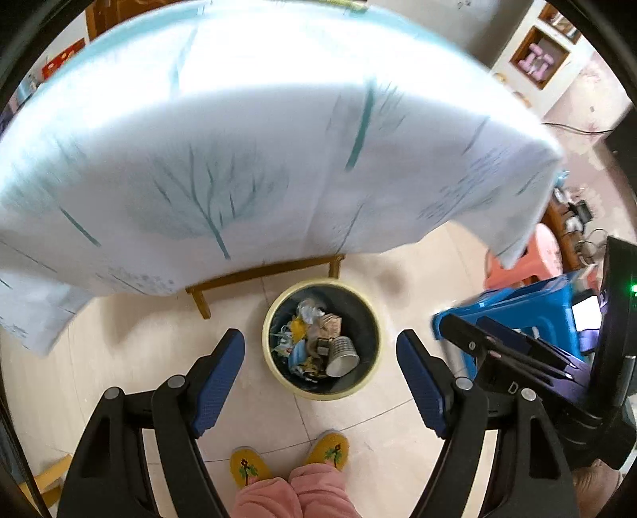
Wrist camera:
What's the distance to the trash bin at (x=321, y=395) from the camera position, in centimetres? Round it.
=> 41 cm
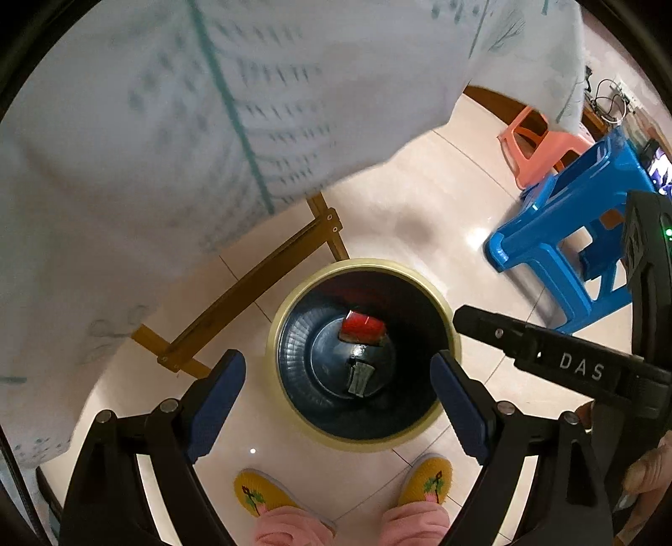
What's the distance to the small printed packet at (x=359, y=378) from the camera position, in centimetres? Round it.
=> 46 cm
